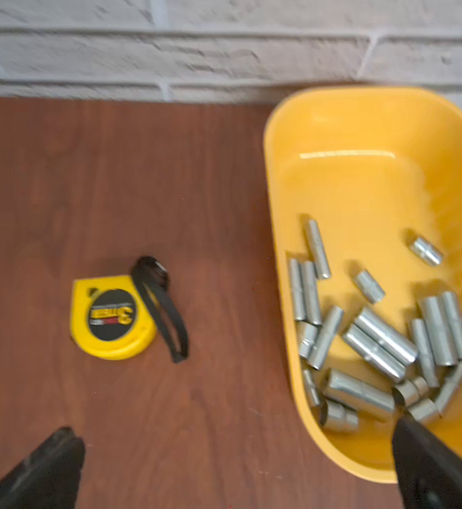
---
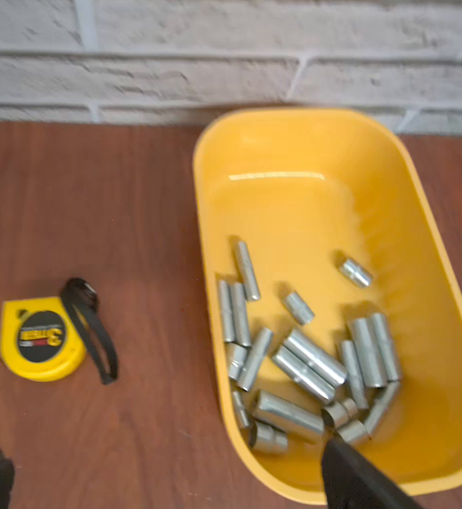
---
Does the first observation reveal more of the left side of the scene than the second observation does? Yes
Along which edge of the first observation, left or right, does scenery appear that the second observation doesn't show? Left
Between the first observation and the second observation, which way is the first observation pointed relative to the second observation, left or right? Left
